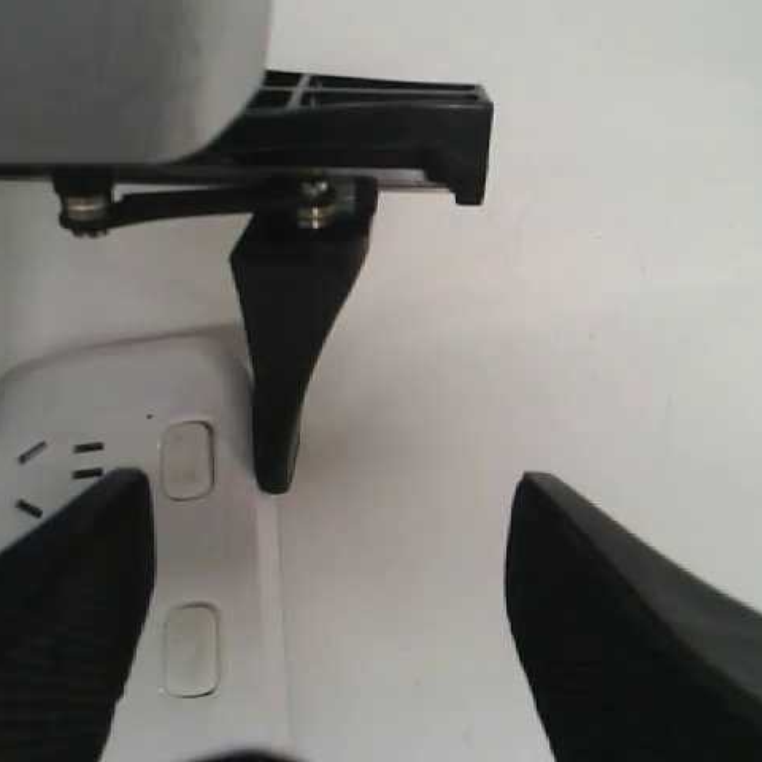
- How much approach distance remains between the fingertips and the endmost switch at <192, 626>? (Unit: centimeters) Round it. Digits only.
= 4
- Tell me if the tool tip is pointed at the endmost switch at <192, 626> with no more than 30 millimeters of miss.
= No.
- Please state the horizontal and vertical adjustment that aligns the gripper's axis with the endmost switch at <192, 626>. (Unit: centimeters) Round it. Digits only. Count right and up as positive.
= (-3, -5)
